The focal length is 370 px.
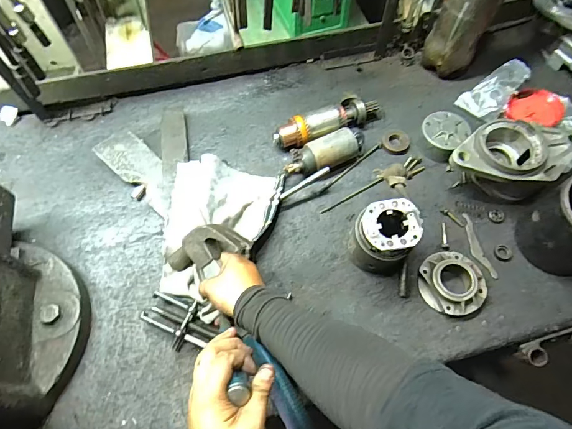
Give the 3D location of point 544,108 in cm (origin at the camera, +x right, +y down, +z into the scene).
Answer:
(45.8, -18.8, 64.9)

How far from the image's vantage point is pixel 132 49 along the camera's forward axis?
0.866 m

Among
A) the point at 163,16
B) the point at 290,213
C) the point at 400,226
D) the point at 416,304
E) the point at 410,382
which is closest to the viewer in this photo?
the point at 410,382

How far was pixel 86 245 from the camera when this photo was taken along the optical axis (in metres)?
0.559

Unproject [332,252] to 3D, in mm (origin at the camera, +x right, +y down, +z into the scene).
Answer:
(71, 57, 557)

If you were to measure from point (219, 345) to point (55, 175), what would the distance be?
46.0cm

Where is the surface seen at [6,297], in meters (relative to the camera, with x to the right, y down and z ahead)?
(-0.326, 0.097, 0.427)

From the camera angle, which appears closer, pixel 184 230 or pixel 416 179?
pixel 184 230

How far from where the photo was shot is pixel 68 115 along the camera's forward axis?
0.669m

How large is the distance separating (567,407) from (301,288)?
46.43 inches

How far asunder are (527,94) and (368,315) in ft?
1.636

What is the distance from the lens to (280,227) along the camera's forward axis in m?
0.572

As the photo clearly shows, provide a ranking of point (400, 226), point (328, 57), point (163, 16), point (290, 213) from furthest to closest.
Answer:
point (163, 16), point (328, 57), point (290, 213), point (400, 226)

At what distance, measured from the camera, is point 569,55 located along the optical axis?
0.698 metres

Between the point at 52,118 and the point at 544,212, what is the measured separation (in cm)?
81.3

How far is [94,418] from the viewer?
449 millimetres

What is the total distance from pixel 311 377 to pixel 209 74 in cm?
58.6

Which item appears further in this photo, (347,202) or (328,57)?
(328,57)

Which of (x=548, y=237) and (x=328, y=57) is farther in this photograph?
(x=328, y=57)

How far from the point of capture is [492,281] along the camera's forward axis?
52.8 centimetres

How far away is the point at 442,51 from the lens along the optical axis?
66.4 centimetres

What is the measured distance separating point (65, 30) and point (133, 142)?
586 mm

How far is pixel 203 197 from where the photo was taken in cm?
55.5
